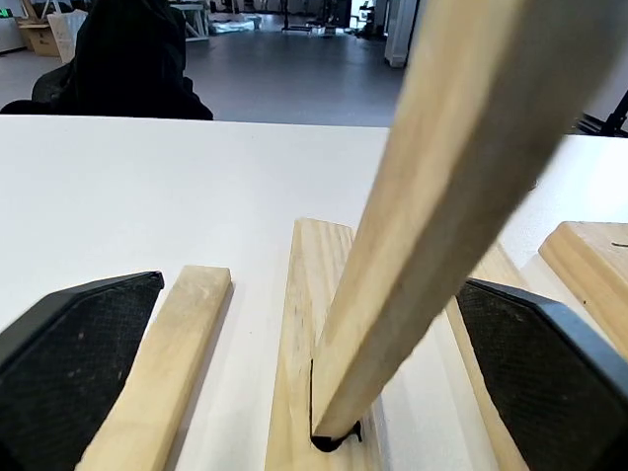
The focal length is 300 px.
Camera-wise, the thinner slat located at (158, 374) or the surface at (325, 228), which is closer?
The thinner slat located at (158, 374).
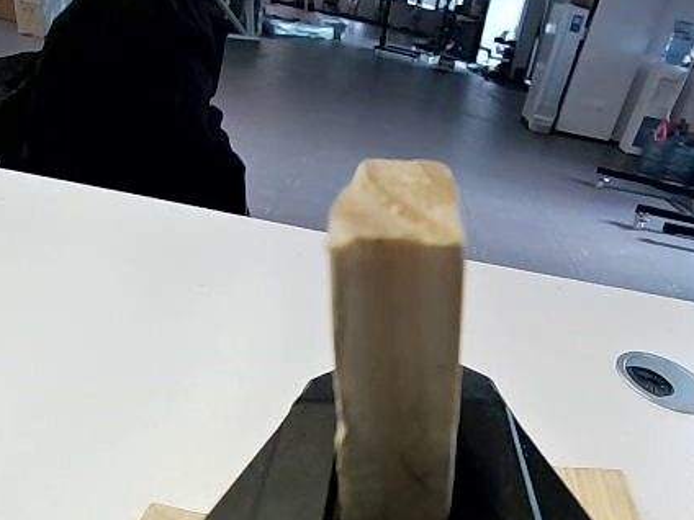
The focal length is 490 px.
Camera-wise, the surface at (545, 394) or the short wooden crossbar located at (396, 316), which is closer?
The short wooden crossbar located at (396, 316).
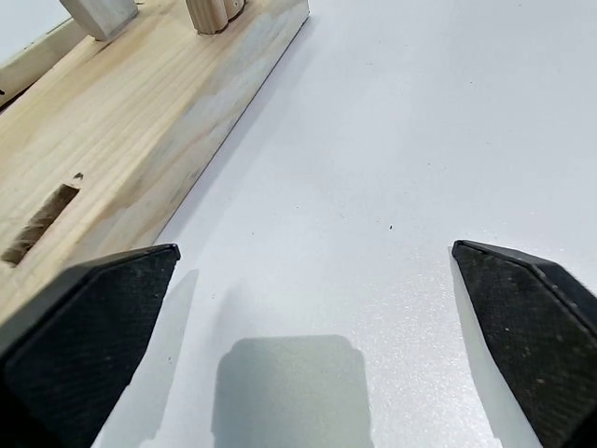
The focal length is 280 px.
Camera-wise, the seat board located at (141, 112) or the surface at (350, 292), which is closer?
The surface at (350, 292).
